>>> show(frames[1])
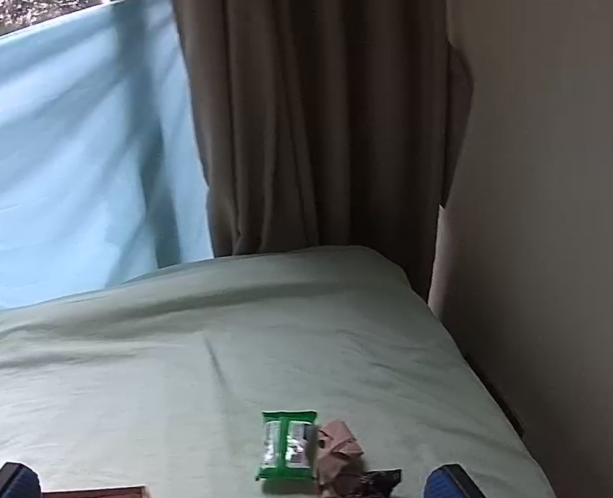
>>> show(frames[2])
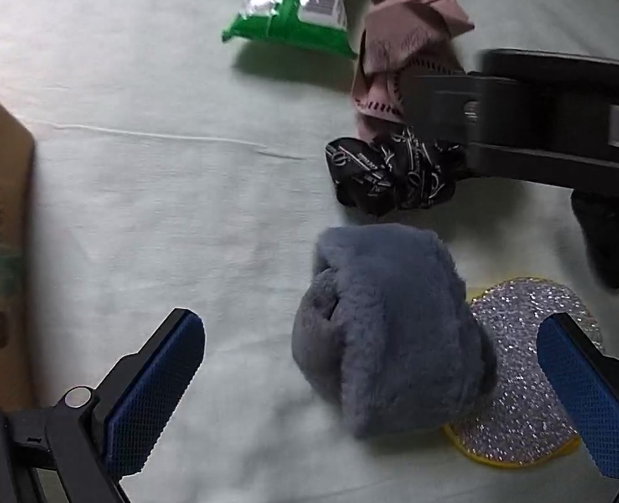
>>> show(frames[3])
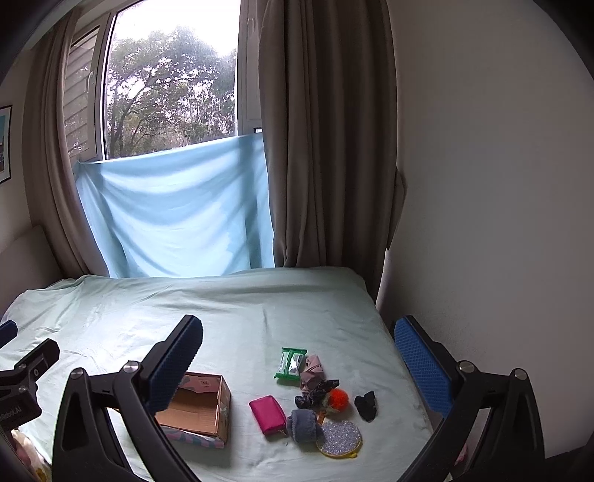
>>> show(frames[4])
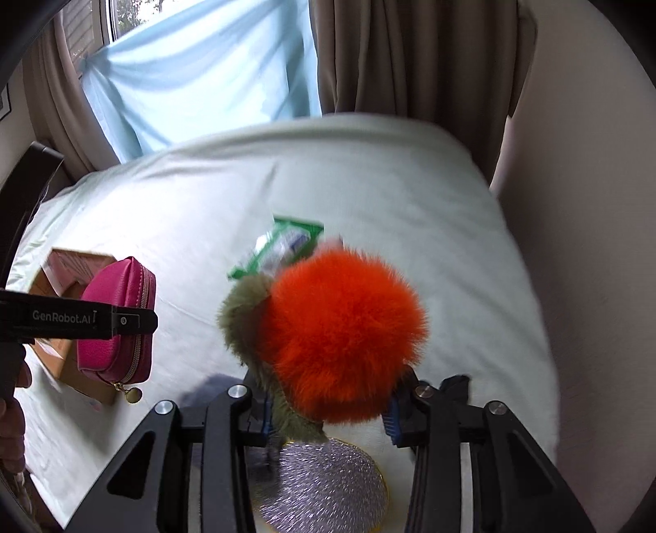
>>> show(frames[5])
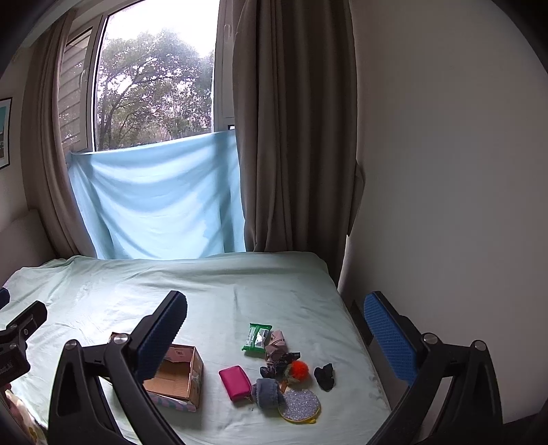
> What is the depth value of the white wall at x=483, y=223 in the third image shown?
The distance between the camera and the white wall at x=483, y=223 in the third image shown comes out to 44.7 cm.
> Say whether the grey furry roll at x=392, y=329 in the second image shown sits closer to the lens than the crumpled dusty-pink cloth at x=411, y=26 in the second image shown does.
Yep
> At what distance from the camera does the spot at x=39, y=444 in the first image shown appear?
Seen from the camera, the spot at x=39, y=444 in the first image shown lies at a depth of 56.2 cm.
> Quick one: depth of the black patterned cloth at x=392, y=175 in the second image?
The black patterned cloth at x=392, y=175 in the second image appears at a camera distance of 17.3 cm.
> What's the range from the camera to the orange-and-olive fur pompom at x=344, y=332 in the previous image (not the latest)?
From where the picture was taken, the orange-and-olive fur pompom at x=344, y=332 in the previous image (not the latest) is about 6.9 cm away.
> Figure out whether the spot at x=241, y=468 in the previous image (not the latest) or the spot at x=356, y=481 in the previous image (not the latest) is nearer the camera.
Of the two, the spot at x=356, y=481 in the previous image (not the latest) and the spot at x=241, y=468 in the previous image (not the latest), the one nearest the camera is the spot at x=241, y=468 in the previous image (not the latest).
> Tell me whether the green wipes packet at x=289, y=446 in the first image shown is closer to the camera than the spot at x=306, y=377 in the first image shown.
Yep
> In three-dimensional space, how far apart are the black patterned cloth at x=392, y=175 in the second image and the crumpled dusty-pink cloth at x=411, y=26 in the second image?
Measured in 3D, the distance from the black patterned cloth at x=392, y=175 in the second image to the crumpled dusty-pink cloth at x=411, y=26 in the second image is 7.5 cm.
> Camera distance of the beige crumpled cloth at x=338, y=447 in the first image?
The estimated depth of the beige crumpled cloth at x=338, y=447 in the first image from the camera is 54.0 cm.
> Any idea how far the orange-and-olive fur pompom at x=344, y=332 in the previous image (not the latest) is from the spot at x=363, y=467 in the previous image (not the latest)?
From the orange-and-olive fur pompom at x=344, y=332 in the previous image (not the latest) to the spot at x=363, y=467 in the previous image (not the latest) it is 15.6 cm.
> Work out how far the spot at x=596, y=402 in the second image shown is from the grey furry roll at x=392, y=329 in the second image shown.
Between the spot at x=596, y=402 in the second image shown and the grey furry roll at x=392, y=329 in the second image shown, the distance is 6.6 cm.
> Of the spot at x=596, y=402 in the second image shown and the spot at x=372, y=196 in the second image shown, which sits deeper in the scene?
Between the spot at x=596, y=402 in the second image shown and the spot at x=372, y=196 in the second image shown, the object deeper in the scene is the spot at x=372, y=196 in the second image shown.
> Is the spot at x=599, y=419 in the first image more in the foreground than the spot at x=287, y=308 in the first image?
Yep
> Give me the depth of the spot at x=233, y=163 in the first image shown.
The spot at x=233, y=163 in the first image shown has a depth from the camera of 89.0 cm.
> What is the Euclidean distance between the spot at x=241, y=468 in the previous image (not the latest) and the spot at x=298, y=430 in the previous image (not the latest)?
As the crow flies, the spot at x=241, y=468 in the previous image (not the latest) to the spot at x=298, y=430 in the previous image (not the latest) is 2.8 cm.
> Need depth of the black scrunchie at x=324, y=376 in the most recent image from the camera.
The z-distance from the camera to the black scrunchie at x=324, y=376 in the most recent image is 48.3 cm.
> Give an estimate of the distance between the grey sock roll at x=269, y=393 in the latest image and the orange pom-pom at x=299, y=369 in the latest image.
The direct distance between the grey sock roll at x=269, y=393 in the latest image and the orange pom-pom at x=299, y=369 in the latest image works out to 11.1 cm.
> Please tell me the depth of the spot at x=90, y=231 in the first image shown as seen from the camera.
The spot at x=90, y=231 in the first image shown appears at a camera distance of 107.9 cm.
